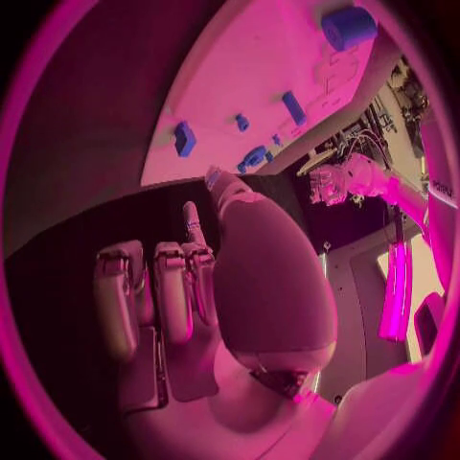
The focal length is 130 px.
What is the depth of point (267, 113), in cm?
15.4
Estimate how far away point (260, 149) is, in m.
0.265
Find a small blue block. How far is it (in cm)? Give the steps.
Pixel: (184, 139)
Opposite edges: (179, 123), (188, 154)
Size in pixels = √((188 - 179)² + (154 - 123)²) = 32 px
True size ≈ 3.0 cm
Depth = focal length × true size / size in pixels = 130 × 3.0 / 32 = 12.2 cm
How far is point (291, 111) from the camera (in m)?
0.125
